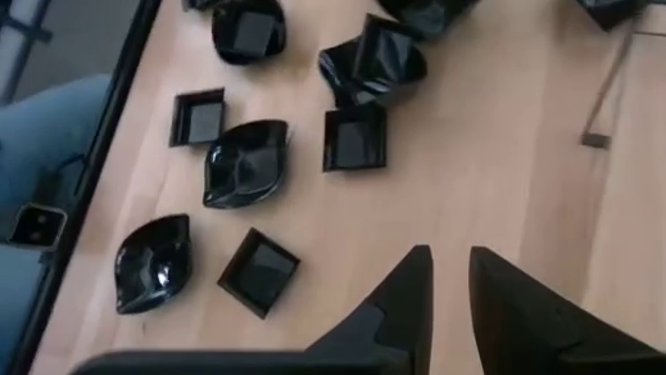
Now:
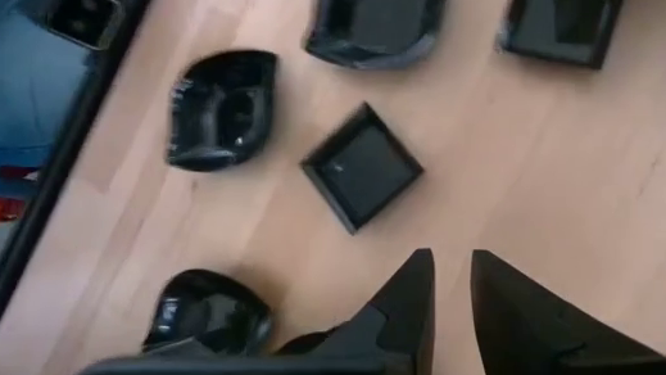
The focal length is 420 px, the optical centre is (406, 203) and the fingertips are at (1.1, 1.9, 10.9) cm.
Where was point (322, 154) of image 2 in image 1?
[233, 271]
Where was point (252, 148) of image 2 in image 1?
[181, 282]
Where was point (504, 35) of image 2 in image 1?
[326, 161]
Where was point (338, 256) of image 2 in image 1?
[259, 339]
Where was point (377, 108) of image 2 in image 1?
[262, 229]
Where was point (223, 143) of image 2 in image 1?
[158, 287]
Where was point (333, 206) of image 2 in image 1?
[246, 304]
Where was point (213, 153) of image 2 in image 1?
[152, 295]
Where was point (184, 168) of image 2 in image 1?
[132, 314]
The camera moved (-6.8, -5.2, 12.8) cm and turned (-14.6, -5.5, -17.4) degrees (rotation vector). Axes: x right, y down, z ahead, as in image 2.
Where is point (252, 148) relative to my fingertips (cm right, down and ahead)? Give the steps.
Match in image 1: (181, 282)
Lens distortion: small
Without the rotation = (181, 282) rotated by (14.6, 5.5, 17.4) degrees = (232, 113)
Parallax in y = 113 - 148 = -35 px
Pixels from centre = 113 - 203 = -90 px
Depth = (focal length × move down - pixels from centre × move ahead) / parallax = (420 × (-5.2) - (-90) × 12.8) / (-35) = (-2184 - (-1152)) / (-35) = -1032 / (-35) = 29.5 cm
Right of the camera = (x - centre x) × depth / focal length = (252 - 406) × 29.5 / 420 = -10.8 cm
Down from the camera = (y - centre y) × depth / focal length = (148 - 203) × 29.5 / 420 = -3.9 cm
Offset = (right, down, depth) - fingertips = (-10.8, -3.9, 29.5) - (1.1, 1.9, 10.9) = (-11.9, -5.8, 18.6) cm
Between the fingers? no
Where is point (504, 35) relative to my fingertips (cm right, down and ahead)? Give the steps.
Match in image 1: (326, 161)
Lens distortion: small
Without the rotation = (326, 161) rotated by (14.6, 5.5, 17.4) degrees = (397, 33)
Parallax in x = 397 - 504 = -107 px
Pixels from centre = 397 - 406 = -9 px
Depth = (focal length × move right - pixels from centre × move ahead) / parallax = (420 × (-6.8) - (-9) × 12.8) / (-107) = (-2856 - (-115.2)) / (-107) = -2740.8 / (-107) = 25.6 cm
Right of the camera = (x - centre x) × depth / focal length = (504 - 406) × 25.6 / 420 = 6.0 cm
Down from the camera = (y - centre y) × depth / focal length = (35 - 203) × 25.6 / 420 = -10.2 cm
Offset = (right, down, depth) - fingertips = (6.0, -10.2, 25.6) - (1.1, 1.9, 10.9) = (4.9, -12.1, 14.7) cm
Between the fingers? no
